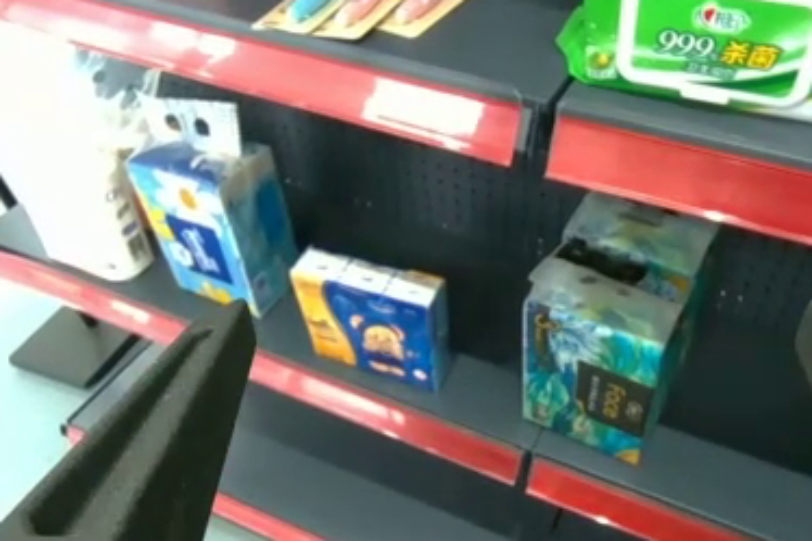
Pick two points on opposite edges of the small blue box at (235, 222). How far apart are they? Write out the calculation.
Physical size: about 15.2 cm
Edge pixels: (161, 243), (284, 209)
Size in pixels = sqrt((284 - 161)^2 + (243 - 209)^2) = 128 px
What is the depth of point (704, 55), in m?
0.412
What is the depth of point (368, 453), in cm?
113.5
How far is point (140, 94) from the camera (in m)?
0.782
